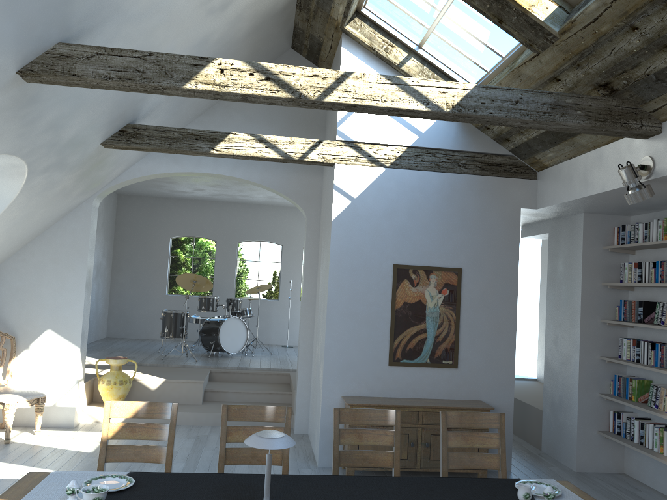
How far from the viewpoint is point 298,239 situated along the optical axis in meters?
12.3

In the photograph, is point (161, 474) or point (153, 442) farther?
point (153, 442)

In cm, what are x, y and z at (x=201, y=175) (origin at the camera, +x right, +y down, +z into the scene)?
(-166, -94, 727)

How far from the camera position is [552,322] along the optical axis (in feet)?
22.3

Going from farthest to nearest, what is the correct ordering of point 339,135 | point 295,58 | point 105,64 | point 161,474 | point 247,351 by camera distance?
point 247,351
point 295,58
point 339,135
point 105,64
point 161,474

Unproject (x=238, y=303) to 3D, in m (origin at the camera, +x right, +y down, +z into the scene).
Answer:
(-1.67, 0.95, 10.20)

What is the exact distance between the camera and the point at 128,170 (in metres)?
6.97

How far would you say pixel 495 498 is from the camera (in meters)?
3.09

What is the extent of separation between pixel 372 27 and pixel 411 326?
10.3 ft

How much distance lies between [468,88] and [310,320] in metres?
3.84

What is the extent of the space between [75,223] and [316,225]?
113 inches

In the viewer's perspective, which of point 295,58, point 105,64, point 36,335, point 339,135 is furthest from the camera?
point 295,58

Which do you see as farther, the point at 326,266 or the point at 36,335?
the point at 36,335

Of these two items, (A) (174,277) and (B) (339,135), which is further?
(A) (174,277)

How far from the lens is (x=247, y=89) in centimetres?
395

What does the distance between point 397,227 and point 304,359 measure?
2.17 meters

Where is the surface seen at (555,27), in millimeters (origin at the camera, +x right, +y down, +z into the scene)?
(1584, -1588, 4112)

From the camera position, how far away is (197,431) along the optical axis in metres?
6.87

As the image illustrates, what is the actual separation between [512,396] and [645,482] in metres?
1.52

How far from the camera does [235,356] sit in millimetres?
9958

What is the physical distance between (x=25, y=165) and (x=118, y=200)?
7143mm

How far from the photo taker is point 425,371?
5.99 meters

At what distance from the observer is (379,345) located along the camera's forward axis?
19.5ft
